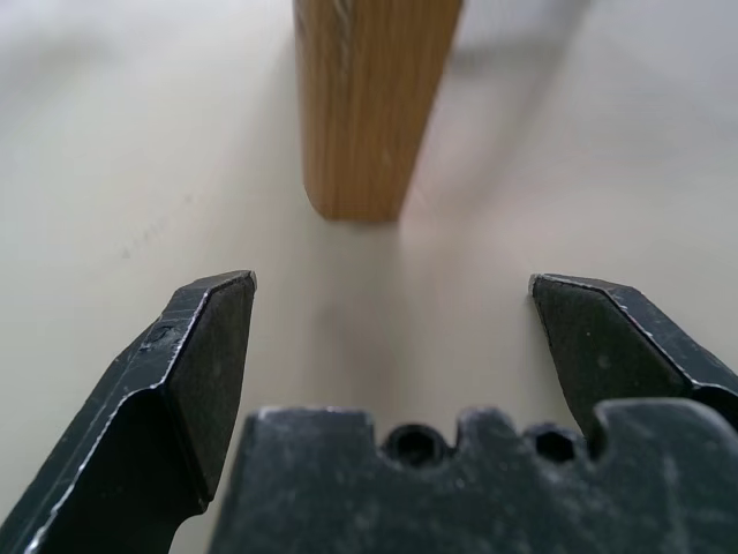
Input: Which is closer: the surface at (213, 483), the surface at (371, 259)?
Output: It's the surface at (213, 483).
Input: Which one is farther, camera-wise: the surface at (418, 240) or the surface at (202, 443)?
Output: The surface at (418, 240) sits farther back.
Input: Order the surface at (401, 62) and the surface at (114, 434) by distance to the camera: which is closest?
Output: the surface at (114, 434)
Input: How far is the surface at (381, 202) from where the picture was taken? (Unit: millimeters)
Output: 117 millimeters or so.
